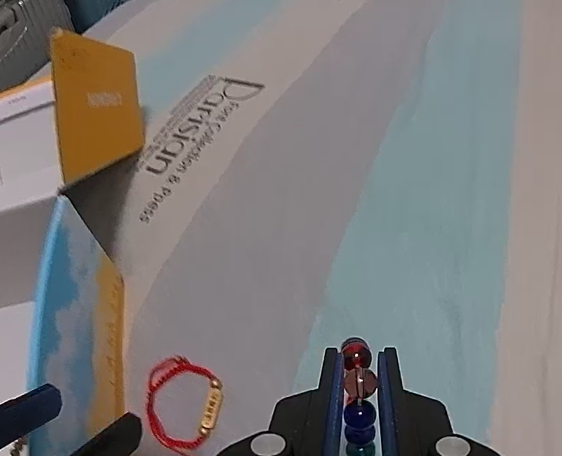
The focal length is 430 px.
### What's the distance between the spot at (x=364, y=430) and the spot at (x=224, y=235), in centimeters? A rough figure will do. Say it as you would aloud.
Thirty centimetres

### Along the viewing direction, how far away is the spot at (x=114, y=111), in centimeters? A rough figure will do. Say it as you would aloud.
Forty-one centimetres

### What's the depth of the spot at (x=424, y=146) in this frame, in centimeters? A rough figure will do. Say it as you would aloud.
Forty-five centimetres

